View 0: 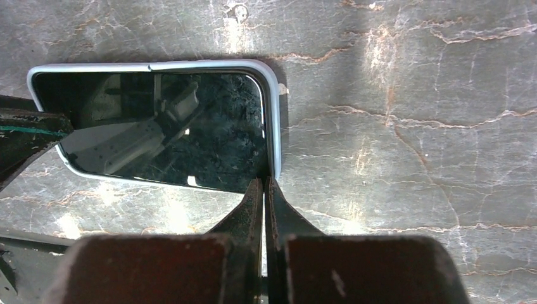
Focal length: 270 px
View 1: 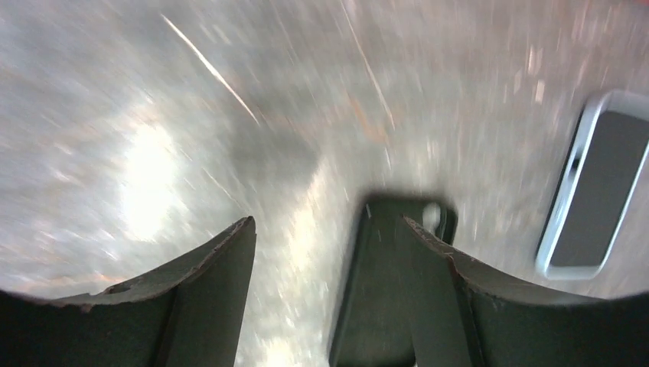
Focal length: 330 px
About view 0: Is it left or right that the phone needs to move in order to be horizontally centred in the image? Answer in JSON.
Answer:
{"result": "right"}
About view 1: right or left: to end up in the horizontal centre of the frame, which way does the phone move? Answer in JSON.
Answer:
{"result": "left"}
